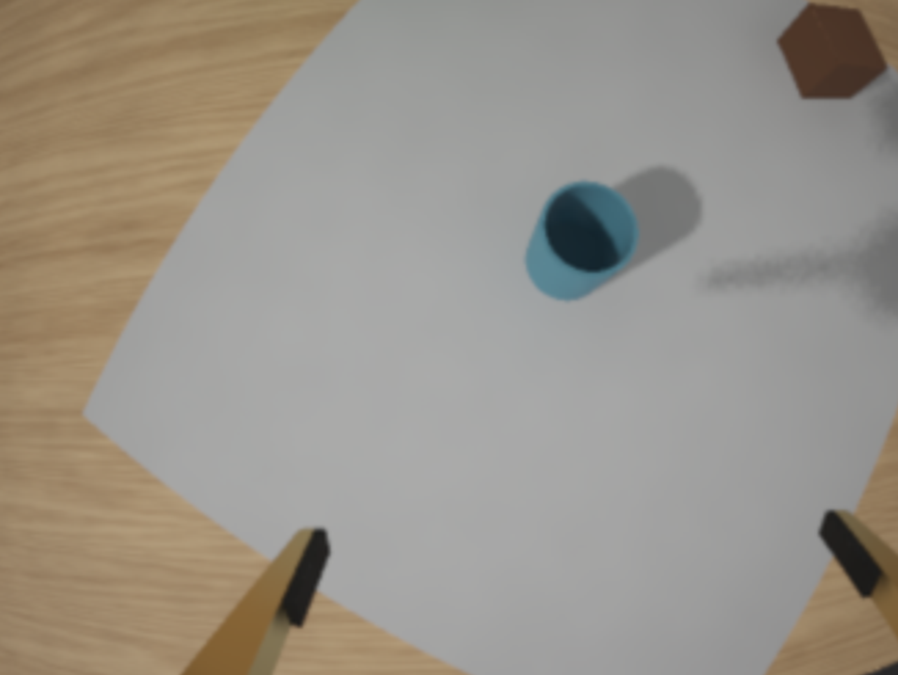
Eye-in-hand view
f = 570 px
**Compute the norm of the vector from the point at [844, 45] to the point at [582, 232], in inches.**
7.0 inches.

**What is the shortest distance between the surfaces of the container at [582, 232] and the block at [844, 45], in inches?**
6.1 inches.

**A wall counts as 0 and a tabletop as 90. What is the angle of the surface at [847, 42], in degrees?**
89°.

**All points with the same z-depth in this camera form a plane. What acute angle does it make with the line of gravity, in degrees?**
83°.

